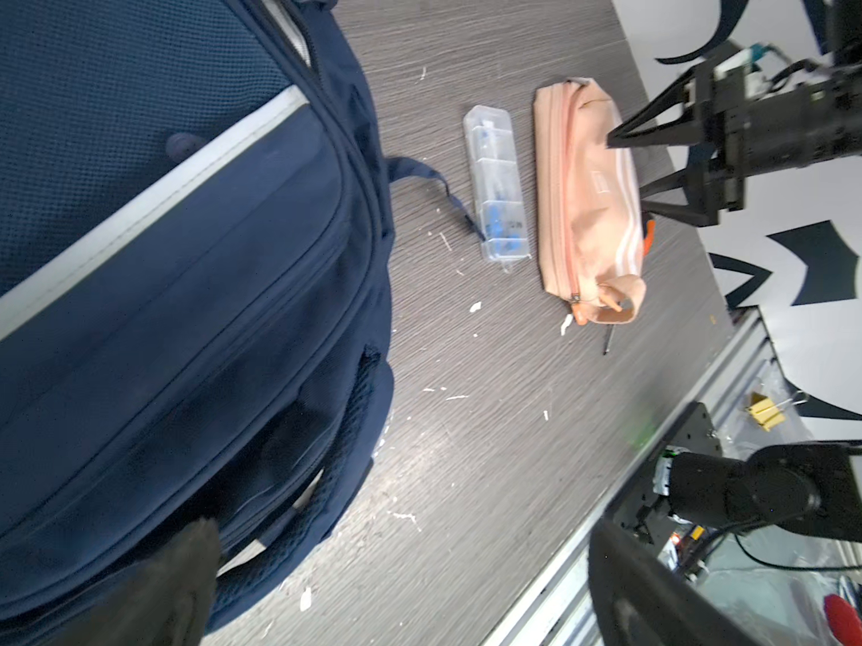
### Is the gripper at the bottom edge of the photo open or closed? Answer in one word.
Open

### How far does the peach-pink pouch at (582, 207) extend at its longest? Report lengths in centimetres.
23.0 cm

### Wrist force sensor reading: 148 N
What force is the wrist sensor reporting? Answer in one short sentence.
The wrist sensor is reporting 148 N.

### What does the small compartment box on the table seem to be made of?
It seems to be made of clear plastic.

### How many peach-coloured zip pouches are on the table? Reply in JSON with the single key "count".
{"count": 1}

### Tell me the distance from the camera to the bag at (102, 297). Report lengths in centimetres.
14.3 cm

